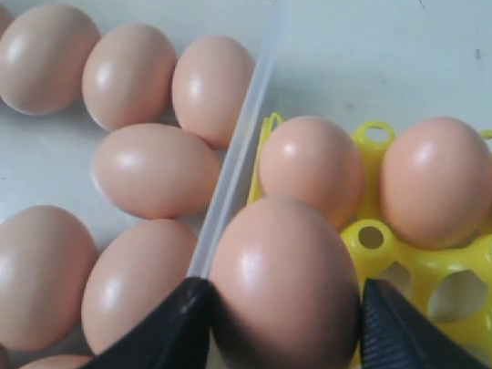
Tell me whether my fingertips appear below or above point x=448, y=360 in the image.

Above.

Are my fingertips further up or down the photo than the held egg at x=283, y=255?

Down.

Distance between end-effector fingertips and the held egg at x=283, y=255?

0.021 metres.

